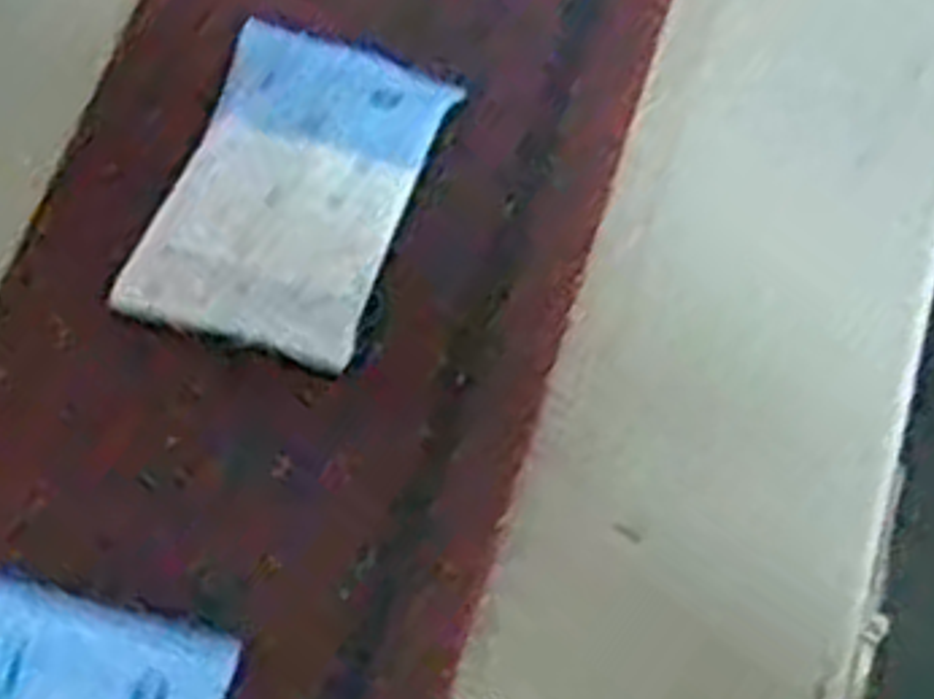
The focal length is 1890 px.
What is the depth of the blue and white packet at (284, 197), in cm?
68.5
